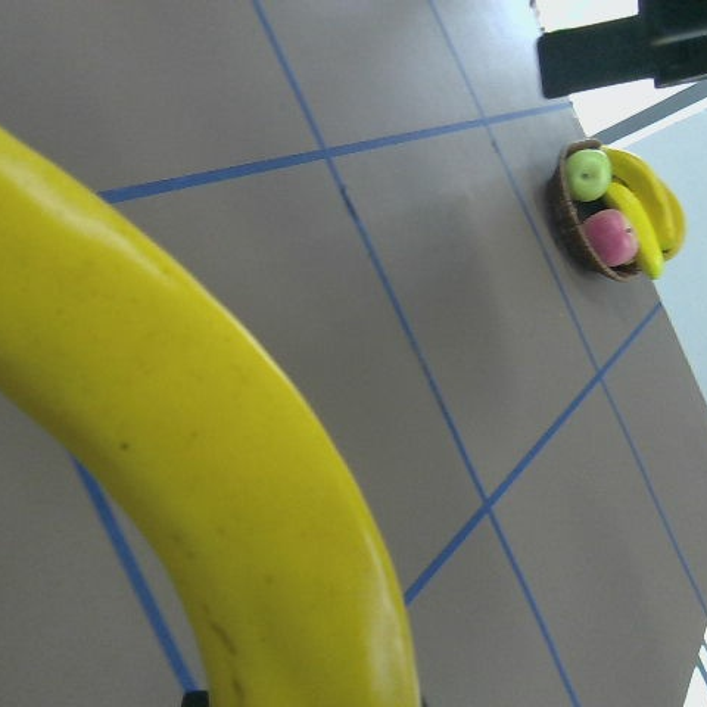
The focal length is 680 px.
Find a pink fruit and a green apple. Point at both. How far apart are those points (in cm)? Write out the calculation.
Pink fruit: at (609, 231), depth ≈ 101.0 cm
Green apple: at (588, 173), depth ≈ 103.1 cm
Gap in the image plane ≈ 9.5 cm
Depth gap = 103.1 - 101.0 = 2.1 cm
Total distance = sqrt(gap in the image plane^2 + depth gap^2) = sqrt(9.5^2 + 2.1^2) = 9.7 cm
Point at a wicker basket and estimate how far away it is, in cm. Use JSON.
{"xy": [566, 212], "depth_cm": 101.3}
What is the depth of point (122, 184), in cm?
51.0
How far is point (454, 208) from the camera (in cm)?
84.0
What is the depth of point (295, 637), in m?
0.10
